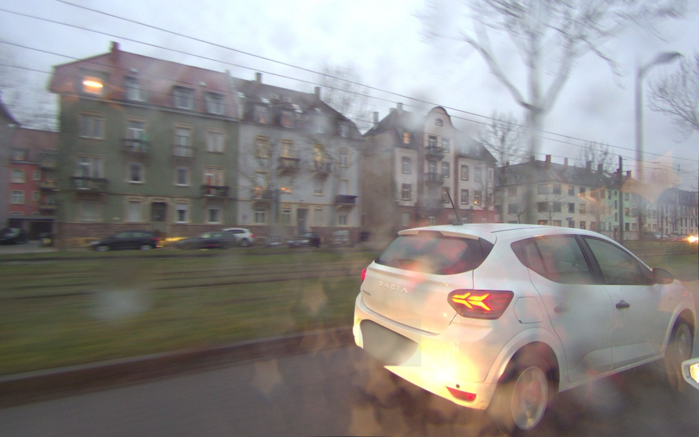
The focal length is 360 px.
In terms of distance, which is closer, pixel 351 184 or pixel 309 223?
pixel 309 223

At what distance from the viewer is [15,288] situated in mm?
7079

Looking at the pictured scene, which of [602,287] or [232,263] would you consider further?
[232,263]

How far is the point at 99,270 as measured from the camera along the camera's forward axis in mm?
10013

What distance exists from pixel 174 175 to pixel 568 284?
36.0 meters

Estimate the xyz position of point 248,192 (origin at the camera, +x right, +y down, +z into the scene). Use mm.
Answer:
(-10684, -2838, 36818)

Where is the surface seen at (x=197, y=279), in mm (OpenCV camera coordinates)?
(-3716, 1344, 8593)

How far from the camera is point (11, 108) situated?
38.9 feet

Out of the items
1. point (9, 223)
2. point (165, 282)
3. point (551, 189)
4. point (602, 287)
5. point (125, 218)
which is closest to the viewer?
point (602, 287)

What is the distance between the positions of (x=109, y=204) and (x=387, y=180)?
30750 mm

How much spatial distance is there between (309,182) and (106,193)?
18.9m

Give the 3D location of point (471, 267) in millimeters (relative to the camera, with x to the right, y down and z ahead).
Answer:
(783, 291, 2357)

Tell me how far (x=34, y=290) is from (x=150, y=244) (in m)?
20.1

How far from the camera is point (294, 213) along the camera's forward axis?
39365 millimetres

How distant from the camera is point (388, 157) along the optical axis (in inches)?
1876

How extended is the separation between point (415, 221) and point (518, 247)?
4581 cm

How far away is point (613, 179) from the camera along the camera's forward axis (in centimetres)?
3178

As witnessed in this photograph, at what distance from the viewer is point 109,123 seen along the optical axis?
31.0 m

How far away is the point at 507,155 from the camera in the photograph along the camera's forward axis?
25.1m

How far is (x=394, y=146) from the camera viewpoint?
46.6 metres

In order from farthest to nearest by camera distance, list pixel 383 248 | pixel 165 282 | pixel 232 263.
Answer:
1. pixel 232 263
2. pixel 165 282
3. pixel 383 248

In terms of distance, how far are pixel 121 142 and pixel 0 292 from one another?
29.2 metres

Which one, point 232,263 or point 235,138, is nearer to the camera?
point 232,263
